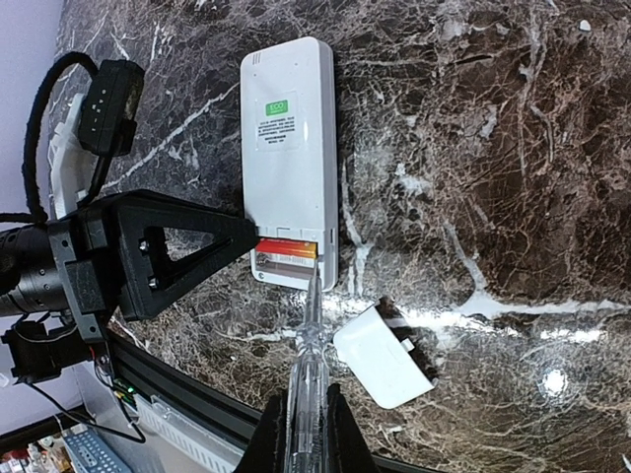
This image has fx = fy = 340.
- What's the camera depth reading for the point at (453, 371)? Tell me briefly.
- 15.3 centimetres, roughly.
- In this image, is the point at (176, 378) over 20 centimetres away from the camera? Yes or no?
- Yes
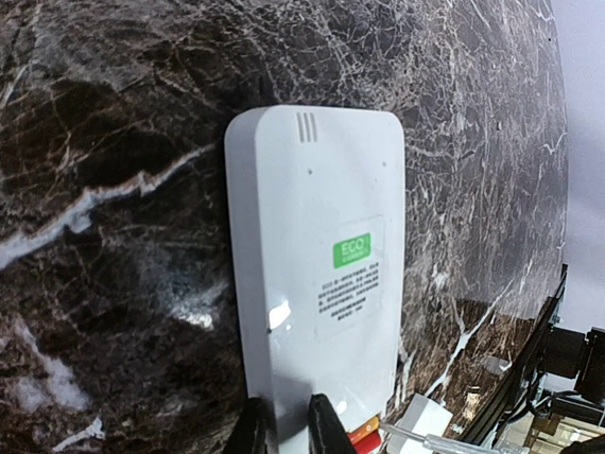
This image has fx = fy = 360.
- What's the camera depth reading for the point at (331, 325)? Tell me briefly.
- 9.4 centimetres, roughly.
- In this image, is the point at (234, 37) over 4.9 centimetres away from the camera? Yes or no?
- Yes
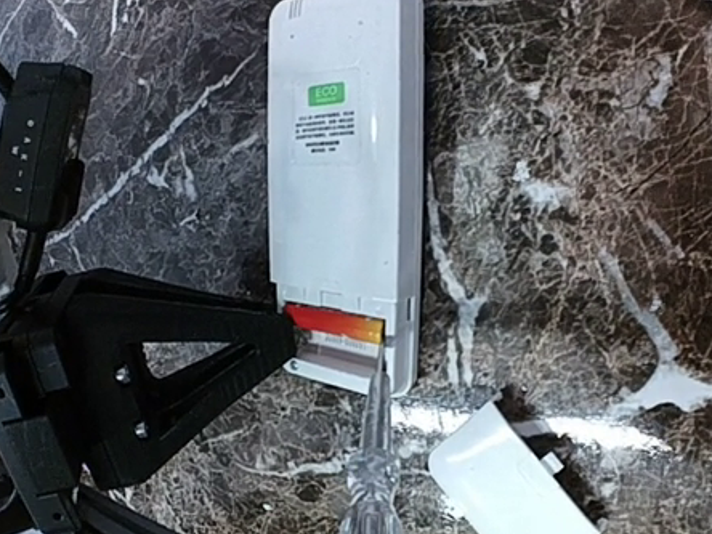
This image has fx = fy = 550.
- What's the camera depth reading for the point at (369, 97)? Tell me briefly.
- 16.4 centimetres, roughly.
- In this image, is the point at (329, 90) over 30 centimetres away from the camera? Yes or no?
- No
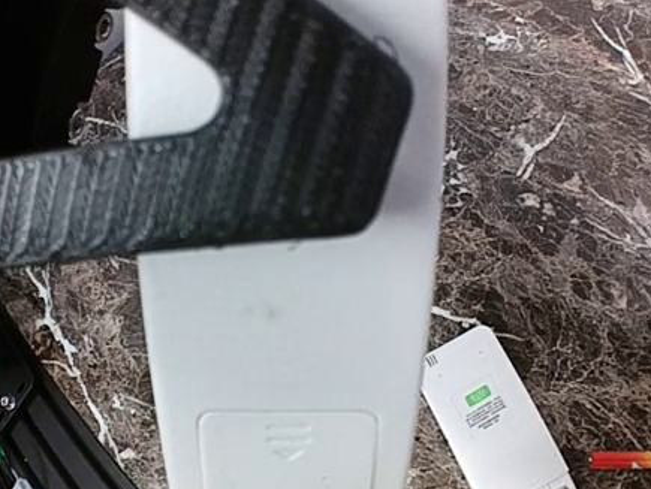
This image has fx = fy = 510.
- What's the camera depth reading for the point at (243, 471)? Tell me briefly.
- 6.5 centimetres, roughly.
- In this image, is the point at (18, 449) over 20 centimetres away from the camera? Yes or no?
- Yes
